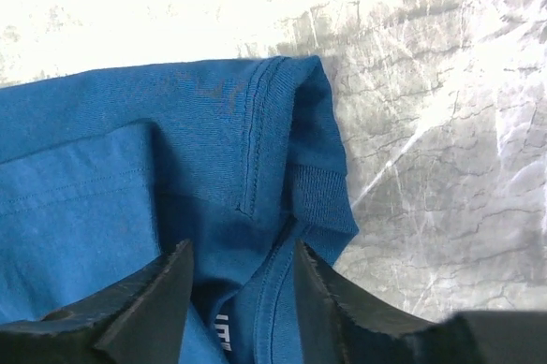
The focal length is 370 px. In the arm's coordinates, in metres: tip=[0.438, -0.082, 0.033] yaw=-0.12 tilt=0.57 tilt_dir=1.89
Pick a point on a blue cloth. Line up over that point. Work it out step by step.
Blue cloth: pixel (81, 173)
Spot straight below the gripper: (245, 244)
Error right in the picture ~ -0.074 m
Error up in the picture ~ 0.025 m
Picture right, in the arm's axes = (cos(yaw), sin(yaw)) = (cos(-0.12), sin(-0.12)) = (0.993, -0.120)
Picture up, in the arm's axes = (-sin(yaw), cos(yaw)) = (0.120, 0.993)
Move = error right * picture right + error up * picture up = -0.074 * (0.993, -0.120) + 0.025 * (0.120, 0.993) = (-0.070, 0.034) m
Goal = tip + move = (0.438, -0.082) + (-0.070, 0.034) = (0.368, -0.048) m
Length of the move = sqrt((-0.070)**2 + 0.034**2) = 0.078 m
Already lined up (within 0.02 m)? 0.078 >= 0.02, so no
